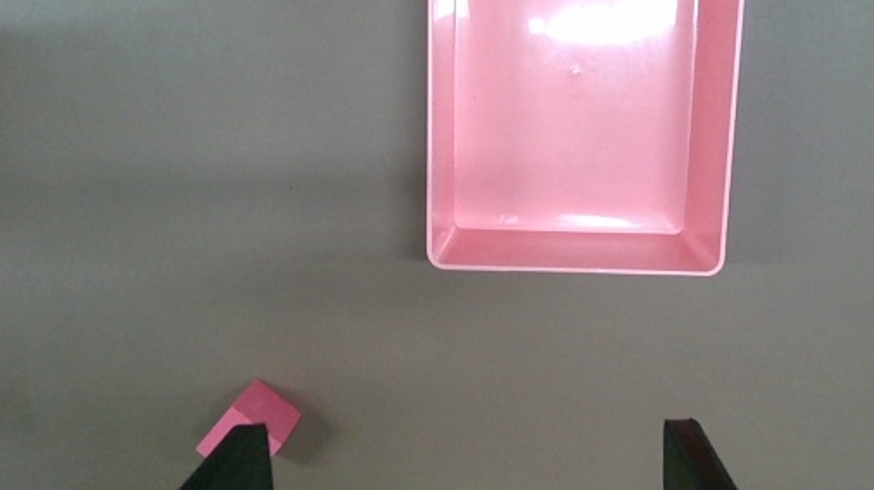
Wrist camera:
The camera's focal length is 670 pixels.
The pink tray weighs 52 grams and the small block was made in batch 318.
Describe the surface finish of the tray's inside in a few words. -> Smooth and shiny
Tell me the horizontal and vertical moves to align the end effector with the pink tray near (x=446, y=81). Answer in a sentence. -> The lateral and vertical move bringing the gripper in line with the pink tray near (x=446, y=81) is 4.2 cm to the left and 10.2 cm up.
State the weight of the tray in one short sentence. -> The tray weighs 52 grams.
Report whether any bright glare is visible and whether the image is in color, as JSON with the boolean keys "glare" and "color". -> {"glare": true, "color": true}
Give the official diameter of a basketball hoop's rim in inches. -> 18 inches
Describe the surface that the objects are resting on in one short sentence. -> The objects are resting on a plain, flat grey surface.
